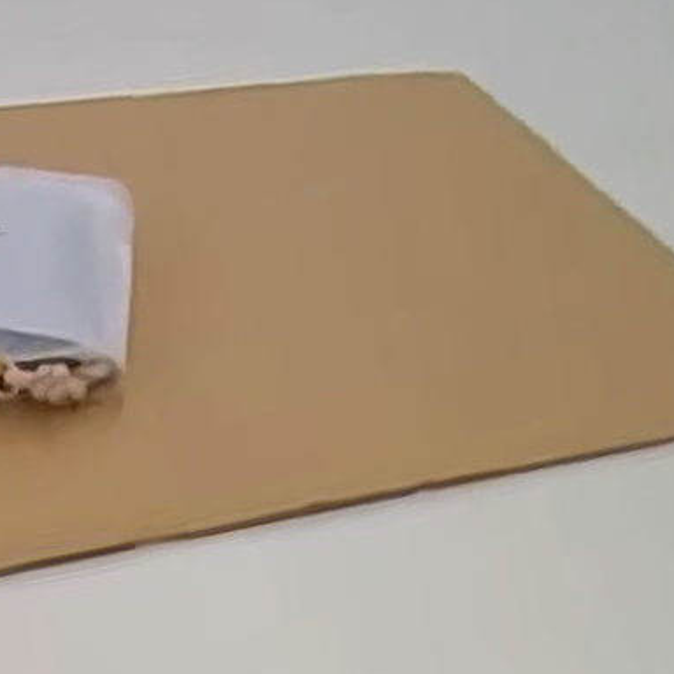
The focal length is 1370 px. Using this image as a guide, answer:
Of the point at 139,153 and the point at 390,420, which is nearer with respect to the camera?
the point at 390,420

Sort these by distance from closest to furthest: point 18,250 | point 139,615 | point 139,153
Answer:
point 139,615, point 18,250, point 139,153

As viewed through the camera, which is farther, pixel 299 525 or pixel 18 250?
pixel 18 250

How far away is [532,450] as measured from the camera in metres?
0.493

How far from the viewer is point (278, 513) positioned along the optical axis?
0.462 m

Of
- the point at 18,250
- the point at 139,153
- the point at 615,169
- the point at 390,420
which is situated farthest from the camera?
the point at 615,169

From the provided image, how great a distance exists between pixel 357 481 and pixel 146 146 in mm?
300

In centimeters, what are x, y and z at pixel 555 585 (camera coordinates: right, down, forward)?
(7.6, 8.6, 46.7)

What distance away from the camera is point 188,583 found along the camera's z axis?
0.447m

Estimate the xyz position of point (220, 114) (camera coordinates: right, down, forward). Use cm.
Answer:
(-6.1, -11.7, 74.6)

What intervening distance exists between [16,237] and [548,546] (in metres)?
0.246

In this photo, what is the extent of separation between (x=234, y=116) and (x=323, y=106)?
0.048m

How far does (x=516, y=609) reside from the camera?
18.30 inches

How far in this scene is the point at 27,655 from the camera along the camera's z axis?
43.0 cm

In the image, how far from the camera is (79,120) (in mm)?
746

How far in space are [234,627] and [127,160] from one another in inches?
12.27

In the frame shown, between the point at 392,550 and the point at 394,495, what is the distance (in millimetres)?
19

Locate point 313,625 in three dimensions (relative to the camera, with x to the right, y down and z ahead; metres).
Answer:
(-0.008, 0.097, 0.453)

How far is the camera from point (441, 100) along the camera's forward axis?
755mm

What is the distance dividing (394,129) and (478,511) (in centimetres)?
29.7

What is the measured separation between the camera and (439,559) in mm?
466

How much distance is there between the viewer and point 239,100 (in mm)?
767

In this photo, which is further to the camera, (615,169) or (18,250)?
(615,169)
